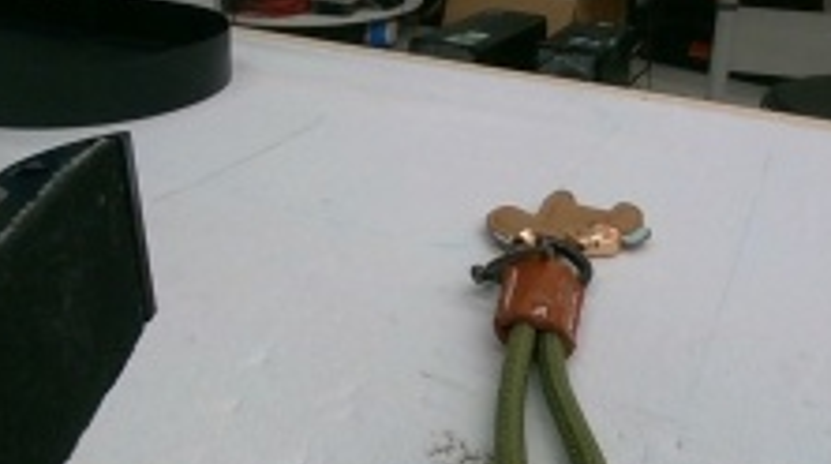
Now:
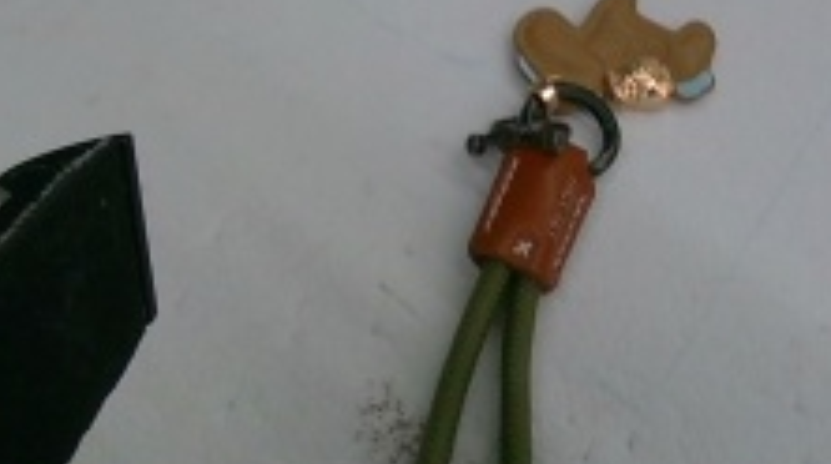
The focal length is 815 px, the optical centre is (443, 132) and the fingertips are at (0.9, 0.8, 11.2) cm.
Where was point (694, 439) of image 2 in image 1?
[731, 432]
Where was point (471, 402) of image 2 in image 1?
[530, 419]
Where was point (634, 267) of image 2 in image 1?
[633, 338]
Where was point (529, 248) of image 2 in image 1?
[546, 311]
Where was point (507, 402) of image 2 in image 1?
[561, 415]
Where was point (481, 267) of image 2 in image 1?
[507, 342]
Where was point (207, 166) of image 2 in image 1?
[246, 320]
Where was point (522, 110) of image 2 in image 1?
[510, 246]
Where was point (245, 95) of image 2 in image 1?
[271, 278]
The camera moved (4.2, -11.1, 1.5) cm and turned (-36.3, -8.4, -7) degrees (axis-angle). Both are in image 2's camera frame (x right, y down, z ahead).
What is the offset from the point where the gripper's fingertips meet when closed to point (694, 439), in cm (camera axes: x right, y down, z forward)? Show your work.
In image 1: (731, 432)
Lens distortion: small
Corrected for the turn = (731, 432) rotated by (36.3, 8.4, 7) degrees = (855, -59)
Disparity in y = -59 - 439 = -498 px
Pixels from centre = -59 - 132 = -191 px
Depth = (focal length * move down - pixels from centre * move ahead) / disparity = (815 * (-11.1) - (-191) * 1.5) / (-498) = (-9046.5 - (-286.5)) / (-498) = -8760 / (-498) = 17.6 cm
Right of the camera = (x - centre x) * depth / focal length = (694 - 443) * 17.6 / 815 = 5.4 cm
Down from the camera = (y - centre y) * depth / focal length = (439 - 132) * 17.6 / 815 = 6.6 cm
Offset = (right, down, depth) - fingertips = (5.4, 6.6, 17.6) - (0.9, 0.8, 11.2) = (4.5, 5.8, 6.4) cm
If I closed now, would that point be between the fingertips? no
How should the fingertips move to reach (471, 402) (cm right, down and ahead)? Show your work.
In image 1: (530, 419)
Lens distortion: small
Corrected for the turn = (530, 419) rotated by (36.3, 8.4, 7) degrees = (651, -98)
Disparity in y = -98 - 402 = -500 px
Pixels from centre = -98 - 132 = -230 px
Depth = (focal length * move down - pixels from centre * move ahead) / disparity = (815 * (-11.1) - (-230) * 1.5) / (-500) = (-9046.5 - (-345)) / (-500) = -8701.5 / (-500) = 17.4 cm
Right of the camera = (x - centre x) * depth / focal length = (471 - 443) * 17.4 / 815 = 0.6 cm
Down from the camera = (y - centre y) * depth / focal length = (402 - 132) * 17.4 / 815 = 5.8 cm
Offset = (right, down, depth) - fingertips = (0.6, 5.8, 17.4) - (0.9, 0.8, 11.2) = (-0.3, 5.0, 6.2) cm
If I closed now, would that point be between the fingertips? no
